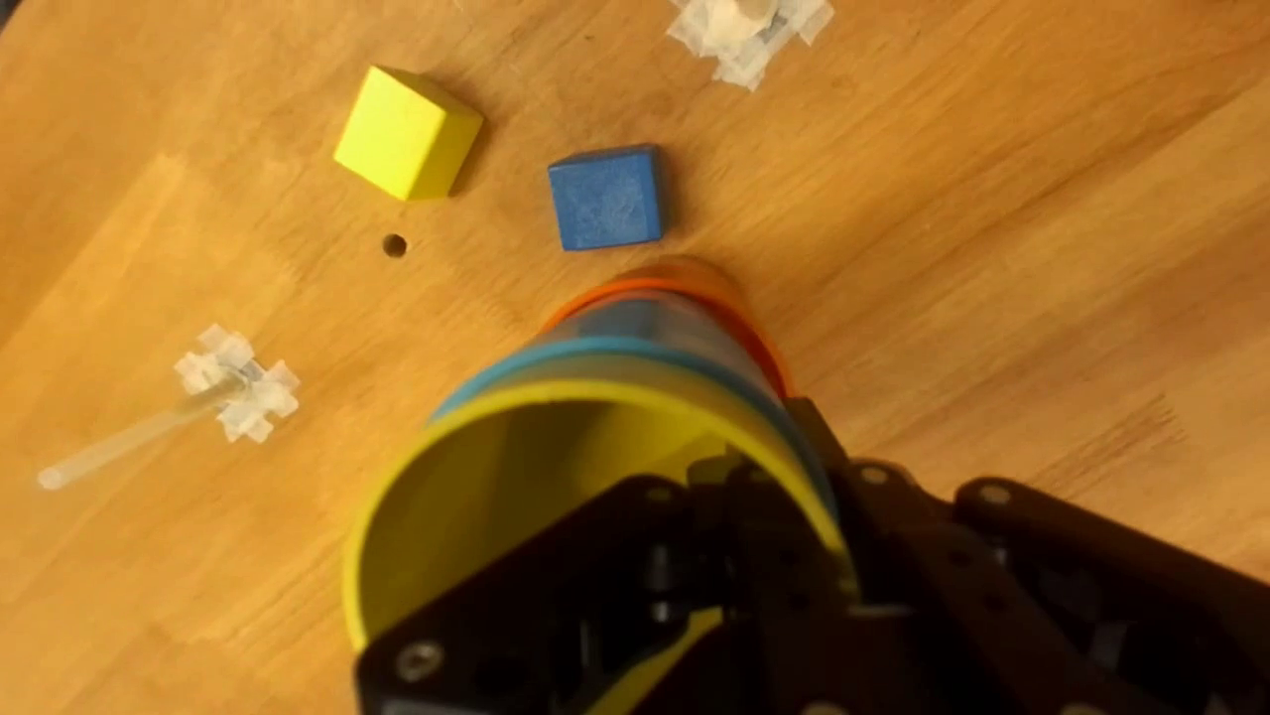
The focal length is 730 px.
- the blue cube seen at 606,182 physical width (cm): 3.5
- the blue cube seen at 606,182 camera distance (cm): 23.5
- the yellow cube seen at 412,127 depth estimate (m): 0.237
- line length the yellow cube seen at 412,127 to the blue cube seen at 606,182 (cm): 6.6
